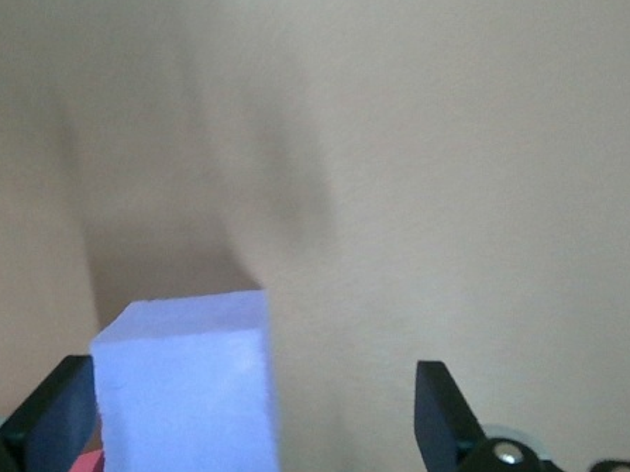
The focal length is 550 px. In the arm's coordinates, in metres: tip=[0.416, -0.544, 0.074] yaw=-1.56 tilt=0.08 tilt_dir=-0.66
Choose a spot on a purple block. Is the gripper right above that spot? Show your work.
Purple block: pixel (186, 396)
Where the gripper would land: (256, 388)
Gap right in the image ≈ -0.020 m
Gap up in the image ≈ 0.001 m
Image right, in the arm's axes = (cos(yaw), sin(yaw)) = (cos(-1.56), sin(-1.56)) = (0.011, -1.000)
Image up, in the arm's axes = (-sin(yaw), cos(yaw)) = (1.000, 0.011)
Move = gap right × image right + gap up × image up = -0.020 × (0.011, -1.000) + 0.001 × (1.000, 0.011) = (0.001, 0.020) m
Target = tip + move = (0.416, -0.544) + (0.001, 0.020) = (0.417, -0.524) m
Distance to move = √(0.001² + 0.020²) = 0.02002 m
Lined up (within 0.02 m)? 0.02002 ≥ 0.02, so no
